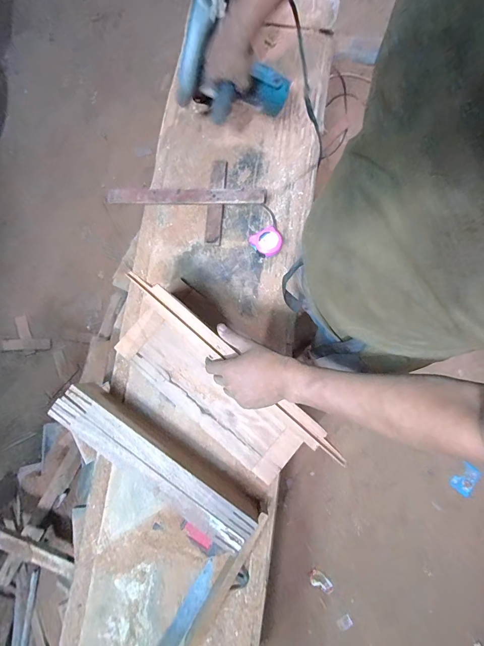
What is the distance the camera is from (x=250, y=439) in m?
0.724

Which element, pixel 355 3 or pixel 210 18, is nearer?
pixel 210 18

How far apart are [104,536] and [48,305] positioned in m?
1.383

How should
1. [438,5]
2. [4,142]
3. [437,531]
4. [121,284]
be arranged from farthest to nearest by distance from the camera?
[4,142] → [437,531] → [121,284] → [438,5]

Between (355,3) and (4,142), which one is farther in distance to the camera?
(4,142)

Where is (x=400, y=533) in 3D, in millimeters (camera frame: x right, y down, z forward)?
(660, 879, 1372)

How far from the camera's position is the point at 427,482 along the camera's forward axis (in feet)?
4.296

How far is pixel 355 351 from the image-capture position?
1.634 ft

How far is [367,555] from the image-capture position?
1375mm

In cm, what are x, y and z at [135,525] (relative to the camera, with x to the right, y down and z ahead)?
(-23.7, 45.1, 73.2)

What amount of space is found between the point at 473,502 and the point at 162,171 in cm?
164.0

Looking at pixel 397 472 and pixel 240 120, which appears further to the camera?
pixel 397 472

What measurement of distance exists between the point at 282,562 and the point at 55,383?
136.5 cm

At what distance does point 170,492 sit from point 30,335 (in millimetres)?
1450

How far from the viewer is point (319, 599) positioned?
1284 millimetres

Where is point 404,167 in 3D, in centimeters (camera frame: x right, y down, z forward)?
(11.8, -11.3, 23.9)

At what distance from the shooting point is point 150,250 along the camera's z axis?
2.692ft

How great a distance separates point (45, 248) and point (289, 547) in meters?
1.832

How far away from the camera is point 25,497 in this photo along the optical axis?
107.8cm

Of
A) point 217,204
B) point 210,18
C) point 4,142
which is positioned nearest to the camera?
point 210,18

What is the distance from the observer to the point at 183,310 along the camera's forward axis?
21.09 inches

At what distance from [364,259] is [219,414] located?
0.502m

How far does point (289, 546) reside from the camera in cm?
123.9
